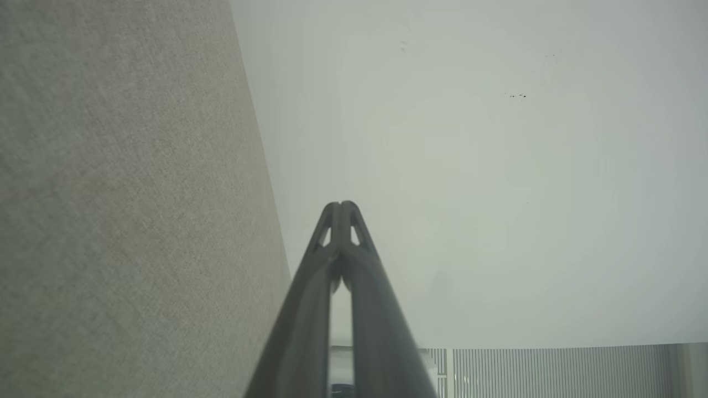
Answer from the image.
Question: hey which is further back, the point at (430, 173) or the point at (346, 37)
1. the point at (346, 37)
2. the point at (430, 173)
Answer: 2

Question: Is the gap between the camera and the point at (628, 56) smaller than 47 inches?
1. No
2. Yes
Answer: 2

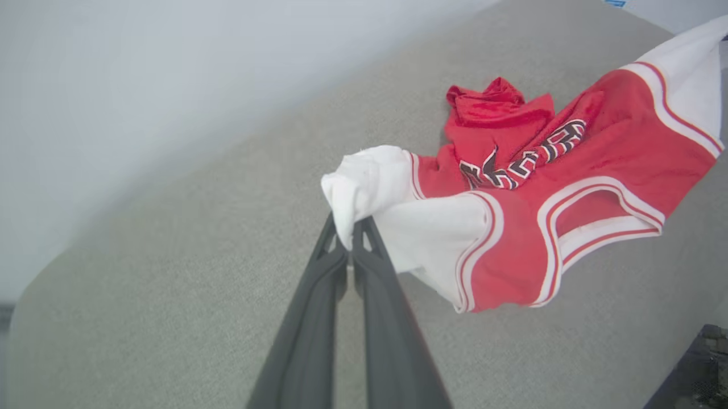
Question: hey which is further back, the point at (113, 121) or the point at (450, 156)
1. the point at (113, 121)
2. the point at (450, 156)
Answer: 1

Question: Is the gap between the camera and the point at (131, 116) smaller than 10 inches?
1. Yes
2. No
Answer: 2

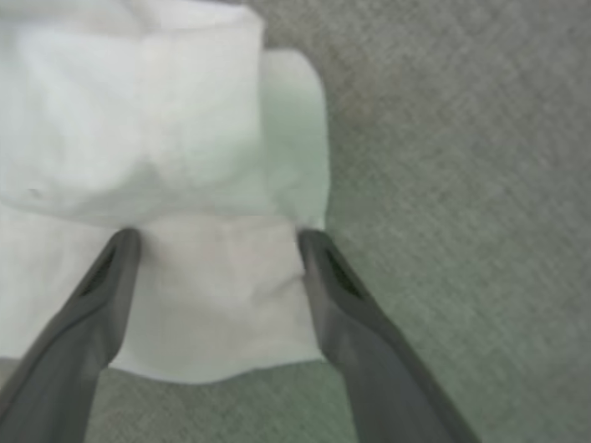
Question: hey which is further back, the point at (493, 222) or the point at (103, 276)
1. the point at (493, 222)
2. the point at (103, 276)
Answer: 1

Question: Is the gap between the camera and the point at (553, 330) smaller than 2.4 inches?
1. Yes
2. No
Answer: 2

